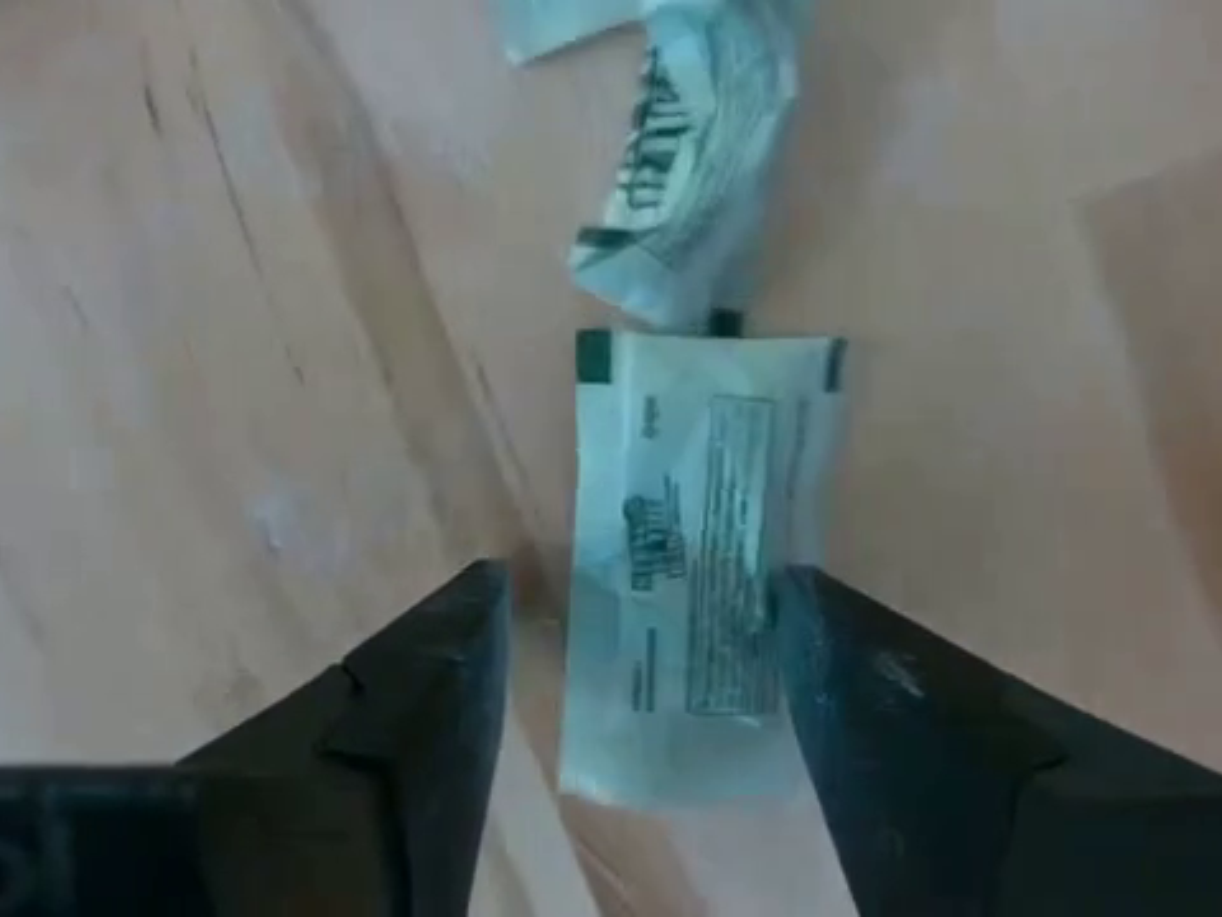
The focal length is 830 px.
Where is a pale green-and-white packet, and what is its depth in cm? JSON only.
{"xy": [709, 416], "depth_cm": 10.6}
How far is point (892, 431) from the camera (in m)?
0.108
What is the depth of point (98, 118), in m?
0.102
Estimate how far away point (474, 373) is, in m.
0.106
